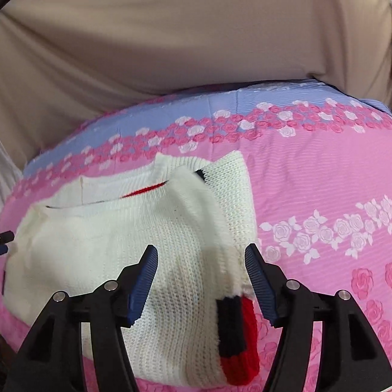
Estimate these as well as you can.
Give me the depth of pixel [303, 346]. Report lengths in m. 0.038 m.
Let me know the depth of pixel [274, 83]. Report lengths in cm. 44.9 cm.
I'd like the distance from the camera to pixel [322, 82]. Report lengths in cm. 38.9 cm.
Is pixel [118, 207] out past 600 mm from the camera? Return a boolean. False
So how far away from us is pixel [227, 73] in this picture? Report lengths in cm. 44.6 cm.
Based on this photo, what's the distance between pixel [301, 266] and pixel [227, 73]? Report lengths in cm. 51.0 cm.
